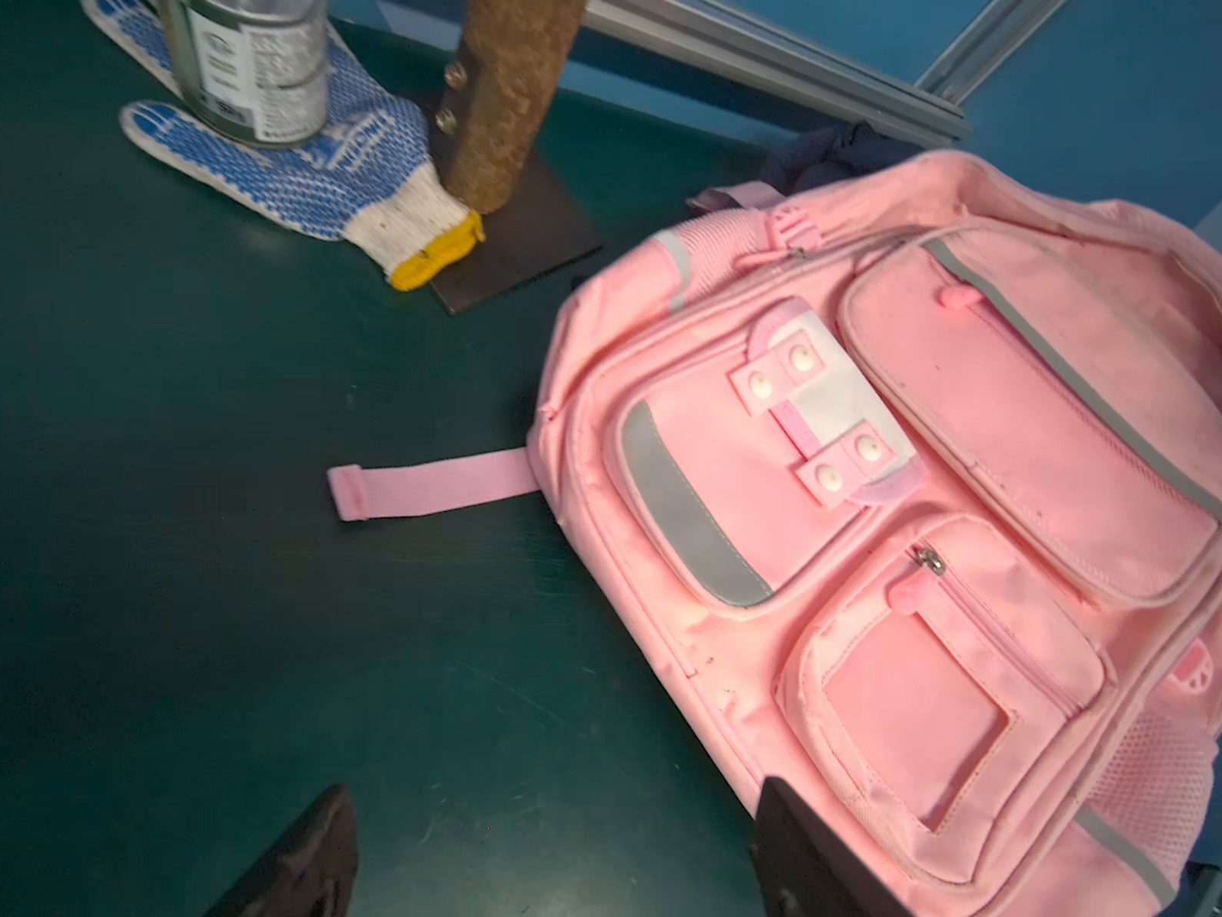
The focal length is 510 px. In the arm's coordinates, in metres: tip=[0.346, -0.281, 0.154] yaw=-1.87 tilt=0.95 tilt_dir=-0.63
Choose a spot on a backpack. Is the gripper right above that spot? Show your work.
Backpack: at (943, 516)
Spot straight below the gripper: (415, 745)
Error right in the picture ~ 0.241 m
Error up in the picture ~ 0.100 m
Picture right, in the arm's axes = (cos(yaw), sin(yaw)) = (cos(-1.87), sin(-1.87)) = (-0.295, -0.956)
Picture up, in the arm's axes = (-sin(yaw), cos(yaw)) = (0.956, -0.295)
Move = error right * picture right + error up * picture up = 0.241 * (-0.295, -0.956) + 0.100 * (0.956, -0.295) = (0.025, -0.260) m
New position = tip + move = (0.346, -0.281) + (0.025, -0.260) = (0.371, -0.541) m
Distance to move = sqrt(0.025**2 + (-0.260)**2) = 0.261 m
Lined up (within 0.02 m)? 0.261 >= 0.02, so no
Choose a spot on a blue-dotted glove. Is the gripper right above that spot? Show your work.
Blue-dotted glove: at (307, 174)
Spot straight below the gripper: (415, 745)
Error right in the picture ~ -0.085 m
Error up in the picture ~ 0.250 m
Picture right, in the arm's axes = (cos(yaw), sin(yaw)) = (cos(-1.87), sin(-1.87)) = (-0.295, -0.956)
Picture up, in the arm's axes = (-sin(yaw), cos(yaw)) = (0.956, -0.295)
Move = error right * picture right + error up * picture up = -0.085 * (-0.295, -0.956) + 0.250 * (0.956, -0.295) = (0.264, 0.008) m
New position = tip + move = (0.346, -0.281) + (0.264, 0.008) = (0.610, -0.273) m
Distance to move = sqrt(0.264**2 + 0.008**2) = 0.264 m
Lined up (within 0.02 m)? 0.264 >= 0.02, so no
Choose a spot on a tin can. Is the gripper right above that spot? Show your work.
Tin can: at (252, 63)
Spot straight below the gripper: (415, 745)
Error right in the picture ~ -0.110 m
Error up in the picture ~ 0.259 m
Picture right, in the arm's axes = (cos(yaw), sin(yaw)) = (cos(-1.87), sin(-1.87)) = (-0.295, -0.956)
Picture up, in the arm's axes = (-sin(yaw), cos(yaw)) = (0.956, -0.295)
Move = error right * picture right + error up * picture up = -0.110 * (-0.295, -0.956) + 0.259 * (0.956, -0.295) = (0.280, 0.029) m
New position = tip + move = (0.346, -0.281) + (0.280, 0.029) = (0.626, -0.252) m
Distance to move = sqrt(0.280**2 + 0.029**2) = 0.281 m
Lined up (within 0.02 m)? 0.281 >= 0.02, so no
